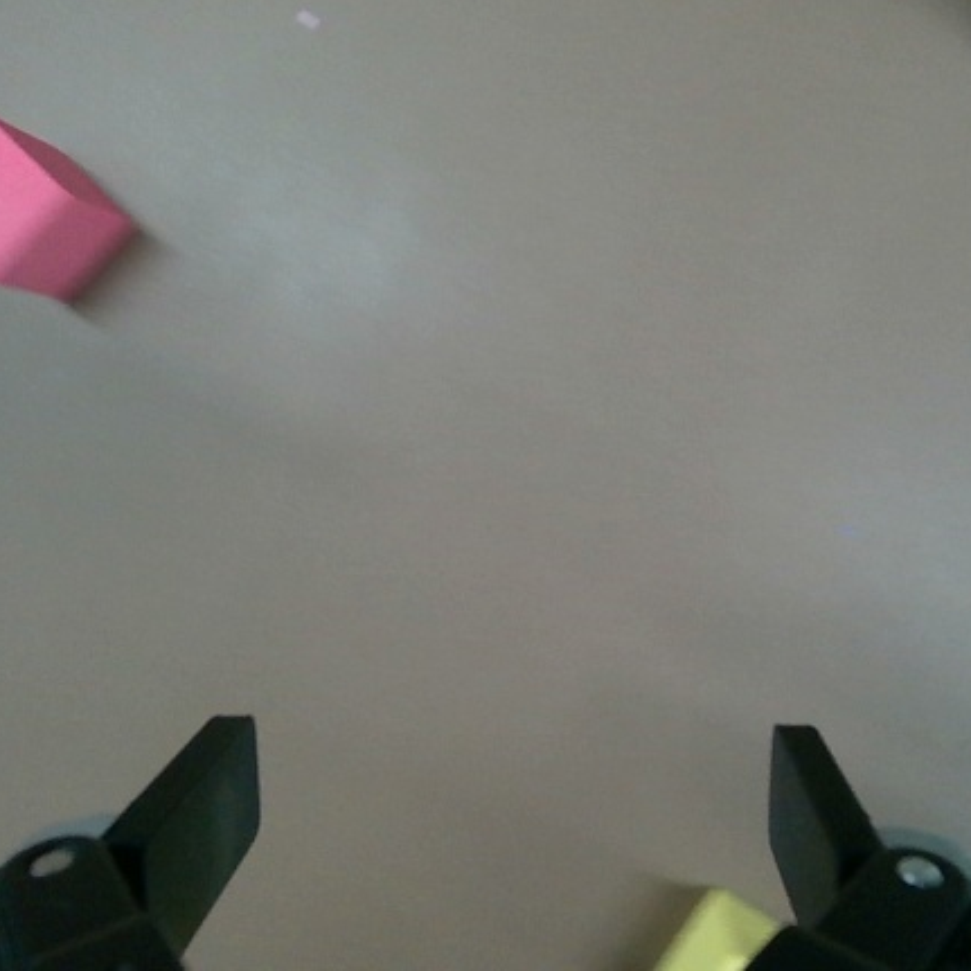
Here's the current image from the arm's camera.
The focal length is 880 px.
Left/right offset of the cube at pixel x=25, y=217 with respect to the end effector, in millimeters? Tell me briefly.
Approximately 255 mm to the left.
Should you shift left or right to be lined up with the yellow block? Tell me briefly.
Hmm, right.
Forward distance along the gripper's axis, fingertips to the cube at pixel x=25, y=217, in millimeters? Tell me briefly.
Around 270 mm forward.
How far ahead of the fingertips, along the approach axis, is the yellow block, in millimeters? Tell me briefly.
275 mm along the approach axis.
To point my fingers straight at the cube at pixel x=25, y=217, up or down in my image? Tell me briefly.
Up in the wrist-cam view.
Operator here: in the gripper camera, should I jog up or down to aim at the yellow block? Tell me briefly.
Go down to aim at the yellow block.
